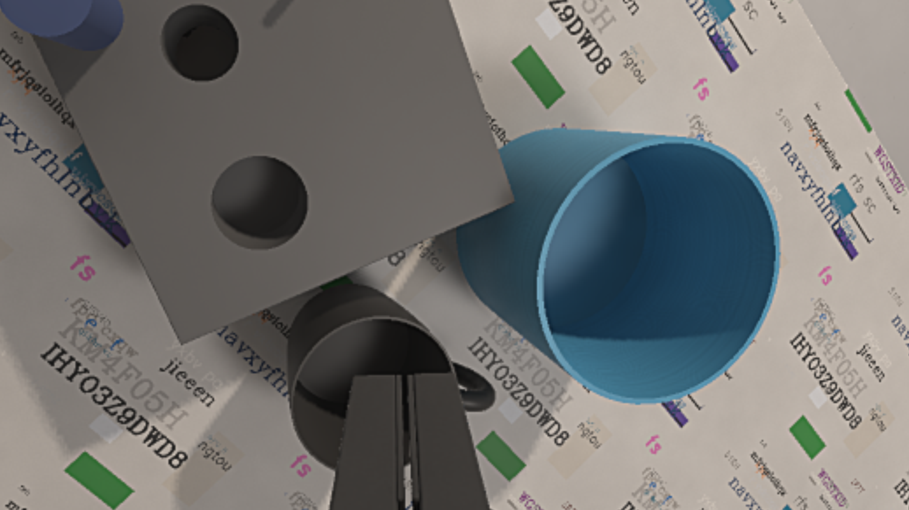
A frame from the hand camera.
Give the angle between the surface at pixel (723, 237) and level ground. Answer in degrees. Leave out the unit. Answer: 90
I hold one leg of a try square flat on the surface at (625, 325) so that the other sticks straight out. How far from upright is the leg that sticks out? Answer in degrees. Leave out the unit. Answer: 89
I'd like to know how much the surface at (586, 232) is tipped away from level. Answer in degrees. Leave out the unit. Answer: 0
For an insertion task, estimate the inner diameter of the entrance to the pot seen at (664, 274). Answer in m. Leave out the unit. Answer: 0.108
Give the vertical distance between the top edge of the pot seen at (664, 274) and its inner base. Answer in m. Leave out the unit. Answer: 0.093
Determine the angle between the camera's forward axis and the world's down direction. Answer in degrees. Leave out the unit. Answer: 23
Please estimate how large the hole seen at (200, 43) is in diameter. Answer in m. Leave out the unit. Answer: 0.027
